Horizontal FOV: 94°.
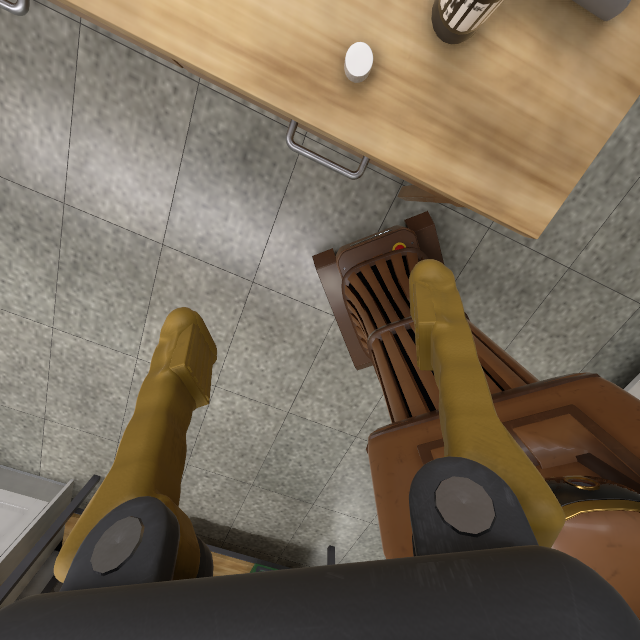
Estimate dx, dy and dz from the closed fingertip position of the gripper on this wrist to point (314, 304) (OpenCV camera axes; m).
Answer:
(-0.018, -0.066, 1.198)

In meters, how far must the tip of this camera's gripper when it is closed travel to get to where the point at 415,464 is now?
0.321

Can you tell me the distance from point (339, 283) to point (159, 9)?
891mm

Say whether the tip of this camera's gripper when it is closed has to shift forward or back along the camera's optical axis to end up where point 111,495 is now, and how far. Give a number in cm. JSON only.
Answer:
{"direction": "back", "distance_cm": 6.8}

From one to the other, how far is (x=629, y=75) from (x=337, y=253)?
84.7cm

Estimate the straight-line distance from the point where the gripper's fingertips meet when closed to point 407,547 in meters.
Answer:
0.290

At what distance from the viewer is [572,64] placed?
0.343 m

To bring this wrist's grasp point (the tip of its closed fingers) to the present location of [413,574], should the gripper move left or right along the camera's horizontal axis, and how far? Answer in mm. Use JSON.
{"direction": "right", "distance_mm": 18}

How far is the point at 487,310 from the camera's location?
1.327 m

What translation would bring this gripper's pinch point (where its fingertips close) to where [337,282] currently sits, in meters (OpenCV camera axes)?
(0.075, -0.143, 1.024)

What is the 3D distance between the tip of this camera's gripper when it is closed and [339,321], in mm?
1088

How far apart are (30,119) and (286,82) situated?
1325 mm

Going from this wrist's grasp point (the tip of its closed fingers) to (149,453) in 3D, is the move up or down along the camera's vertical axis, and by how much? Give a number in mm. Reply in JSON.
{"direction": "down", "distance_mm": 38}

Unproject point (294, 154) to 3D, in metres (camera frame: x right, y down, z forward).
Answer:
(-0.095, -0.617, 1.106)

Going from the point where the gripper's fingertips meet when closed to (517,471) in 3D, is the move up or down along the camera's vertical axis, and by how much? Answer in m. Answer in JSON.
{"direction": "down", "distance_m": 0.032}

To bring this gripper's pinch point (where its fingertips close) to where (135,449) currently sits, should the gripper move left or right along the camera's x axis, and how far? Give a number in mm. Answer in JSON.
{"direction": "left", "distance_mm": 42}

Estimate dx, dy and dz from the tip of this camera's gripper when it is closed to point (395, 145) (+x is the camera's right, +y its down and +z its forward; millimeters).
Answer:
(102, -218, 242)

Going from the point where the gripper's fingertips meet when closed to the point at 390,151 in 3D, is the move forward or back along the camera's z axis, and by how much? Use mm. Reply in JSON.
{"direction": "forward", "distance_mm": 245}

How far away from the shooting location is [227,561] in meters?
1.724

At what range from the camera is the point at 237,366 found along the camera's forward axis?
57.81 inches
